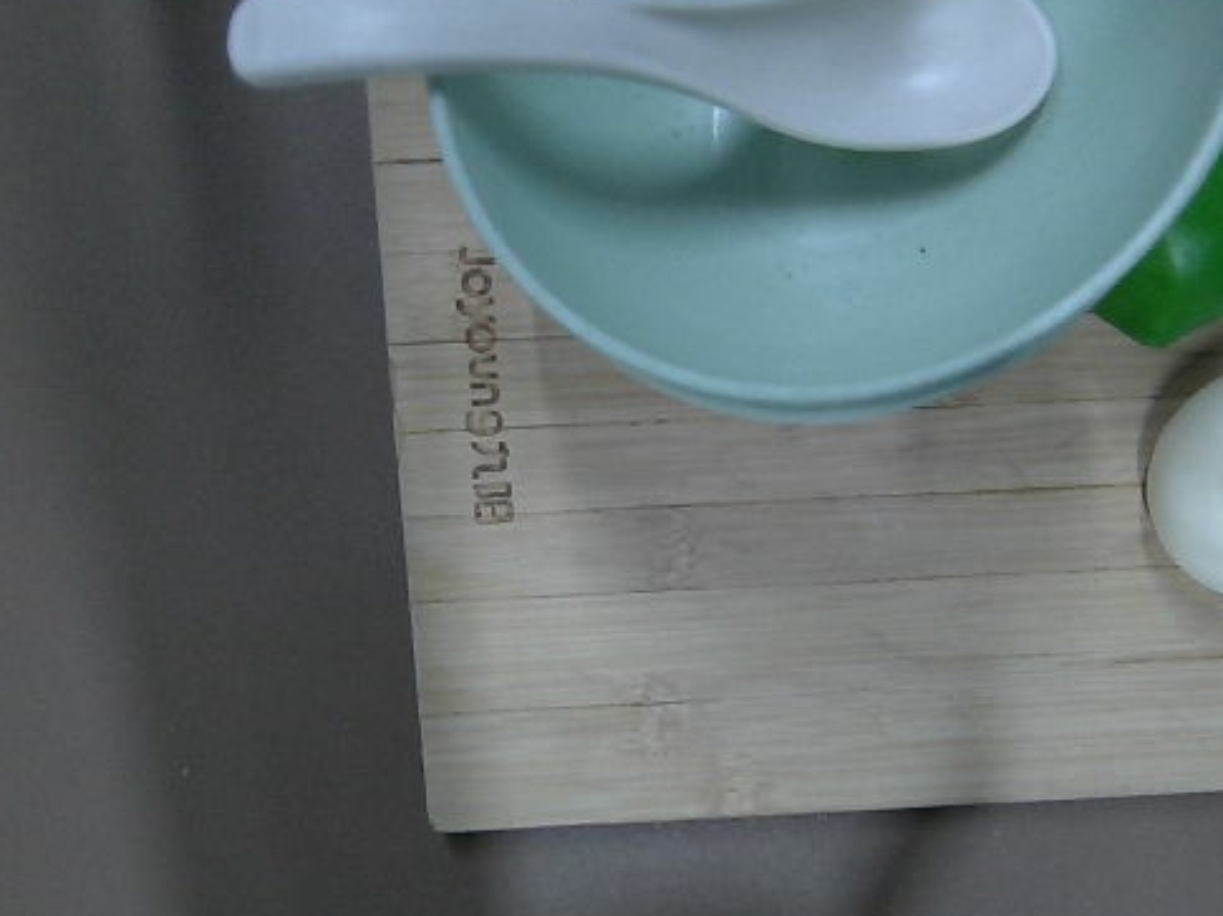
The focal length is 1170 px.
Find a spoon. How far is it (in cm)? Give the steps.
Location: (906, 56)
Edge pixels: (230, 59), (1055, 59)
Apparent size = 1055 − 230 = 825 px
Actual size ≈ 15.0 cm
Depth = focal length × actual size ÷ apparent size = 1170 × 15.0 ÷ 825 = 21.3 cm
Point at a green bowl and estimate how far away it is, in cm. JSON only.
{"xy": [767, 276], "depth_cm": 23.7}
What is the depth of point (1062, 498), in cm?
30.6
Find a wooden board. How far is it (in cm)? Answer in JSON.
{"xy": [699, 611], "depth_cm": 30.8}
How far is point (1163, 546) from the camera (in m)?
0.308
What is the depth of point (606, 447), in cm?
30.1
